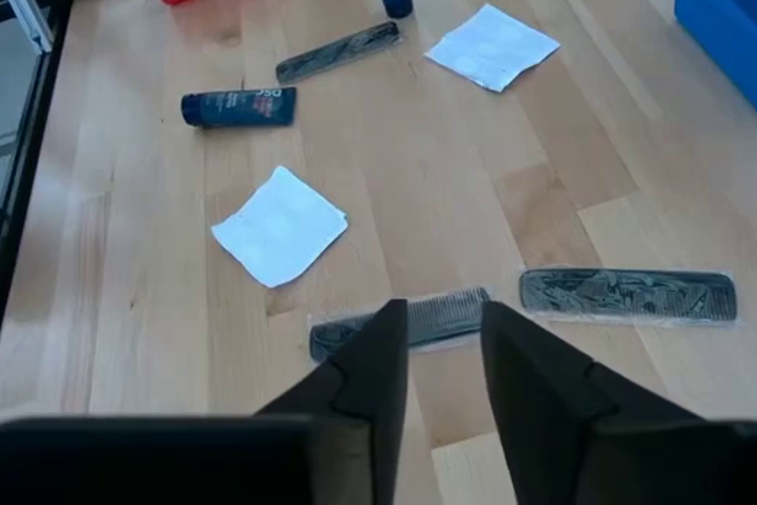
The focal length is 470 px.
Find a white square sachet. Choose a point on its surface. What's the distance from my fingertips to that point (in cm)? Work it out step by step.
Where the fingertips would meet: at (450, 321), depth ≈ 10.9 cm
White square sachet: at (286, 224), depth ≈ 37.8 cm
Forward = object depth − fingertip depth = 37.8 − 10.9 = 26.9 cm
Right of the fingertips ≈ -10.6 cm
Down from the fingertips ≈ -3.2 cm
Distance = √(forward² + right² + down²) = √(26.9² + (-10.6)² + (-3.2)²) = 29.1 cm
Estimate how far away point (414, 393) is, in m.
0.296
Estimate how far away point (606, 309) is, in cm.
29.4
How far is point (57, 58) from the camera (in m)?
0.567
